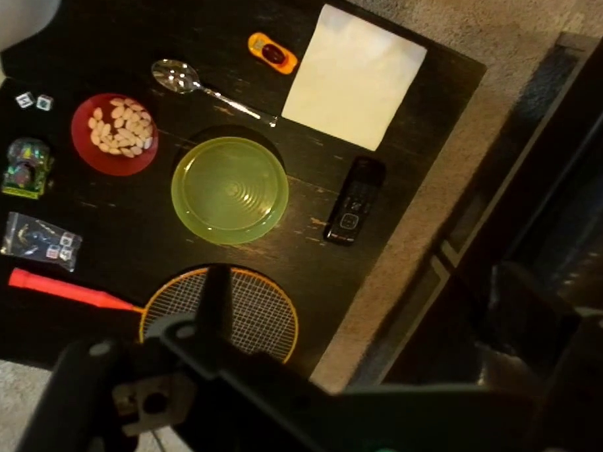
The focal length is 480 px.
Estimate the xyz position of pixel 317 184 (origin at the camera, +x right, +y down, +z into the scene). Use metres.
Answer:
(0.026, -0.069, 0.794)

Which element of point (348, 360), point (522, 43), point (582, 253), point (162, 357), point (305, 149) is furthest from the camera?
point (348, 360)

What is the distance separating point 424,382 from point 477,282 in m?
0.267

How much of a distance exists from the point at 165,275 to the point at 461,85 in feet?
1.884

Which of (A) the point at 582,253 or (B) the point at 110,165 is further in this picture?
(A) the point at 582,253

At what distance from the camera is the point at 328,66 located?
0.710 meters

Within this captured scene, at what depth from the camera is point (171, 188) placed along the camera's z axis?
0.765 metres

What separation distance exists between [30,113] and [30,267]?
0.269m

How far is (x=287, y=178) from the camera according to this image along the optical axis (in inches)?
30.87

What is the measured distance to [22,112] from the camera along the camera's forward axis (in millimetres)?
686

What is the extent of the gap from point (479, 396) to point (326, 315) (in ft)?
2.737

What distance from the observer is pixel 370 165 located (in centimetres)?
78.6

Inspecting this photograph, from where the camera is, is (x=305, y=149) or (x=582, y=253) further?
(x=582, y=253)

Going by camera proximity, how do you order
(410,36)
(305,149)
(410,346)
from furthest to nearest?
(410,346), (305,149), (410,36)

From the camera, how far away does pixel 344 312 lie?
920 millimetres

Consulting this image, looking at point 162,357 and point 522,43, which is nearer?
point 162,357

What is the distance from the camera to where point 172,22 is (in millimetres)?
657

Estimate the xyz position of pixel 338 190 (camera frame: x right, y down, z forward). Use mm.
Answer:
(60, -58, 804)

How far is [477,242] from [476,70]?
503mm

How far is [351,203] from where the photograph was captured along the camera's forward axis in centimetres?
81.2

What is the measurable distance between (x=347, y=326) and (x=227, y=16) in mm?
972

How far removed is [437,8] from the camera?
1064 mm

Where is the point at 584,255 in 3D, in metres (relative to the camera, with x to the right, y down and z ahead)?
(0.513, 0.053, 0.914)
